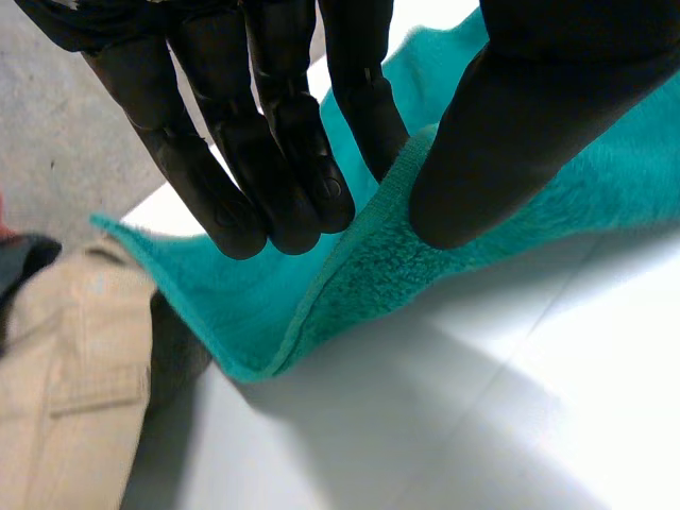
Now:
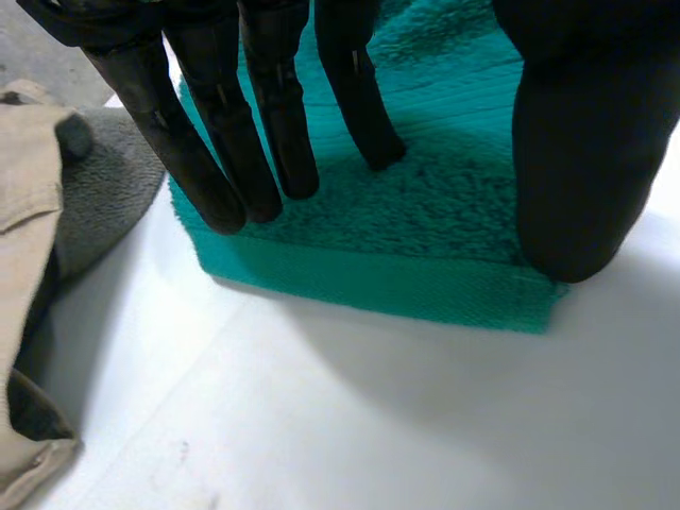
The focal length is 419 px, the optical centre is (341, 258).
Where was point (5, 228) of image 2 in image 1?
[80, 410]
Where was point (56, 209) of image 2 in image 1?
[144, 397]
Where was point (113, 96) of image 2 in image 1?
[151, 195]
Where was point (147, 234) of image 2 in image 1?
[215, 400]
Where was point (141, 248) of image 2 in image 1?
[210, 418]
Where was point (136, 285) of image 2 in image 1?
[208, 474]
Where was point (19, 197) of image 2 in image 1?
[102, 374]
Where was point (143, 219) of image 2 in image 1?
[209, 376]
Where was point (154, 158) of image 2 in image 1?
hidden
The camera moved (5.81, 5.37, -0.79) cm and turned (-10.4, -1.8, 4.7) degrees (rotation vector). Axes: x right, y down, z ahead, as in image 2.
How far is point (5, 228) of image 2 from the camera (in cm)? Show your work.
Same point in image 1: (80, 410)
Lens distortion: small
Corrected for the turn = (80, 410) rotated by (10.4, 1.8, -4.7) degrees = (120, 345)
Disparity in y = 345 - 228 = 117 px
Pixels from centre = 345 - 258 = 87 px
Depth = (focal length · move down - pixels from centre · move ahead) / disparity = (419 · 5.37 - 87 · (-0.79)) / 117 = (2250.03 - (-68.73)) / 117 = 2318.76 / 117 = 19.8 cm
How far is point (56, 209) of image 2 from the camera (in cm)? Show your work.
Same point in image 1: (144, 397)
Lens distortion: small
Corrected for the turn = (144, 397) rotated by (10.4, 1.8, -4.7) degrees = (176, 329)
Disparity in x = 176 - 56 = 120 px
Pixels from centre = 176 - 341 = -165 px
Depth = (focal length · move right - pixels from centre · move ahead) / disparity = (419 · 5.81 - (-165) · (-0.79)) / 120 = (2434.39 - 130.35) / 120 = 2304.04 / 120 = 19.2 cm
